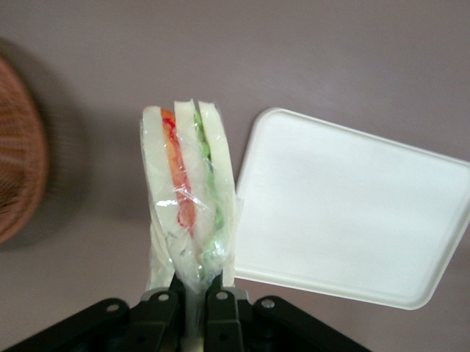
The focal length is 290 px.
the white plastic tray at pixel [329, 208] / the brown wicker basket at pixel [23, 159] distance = 43 centimetres.
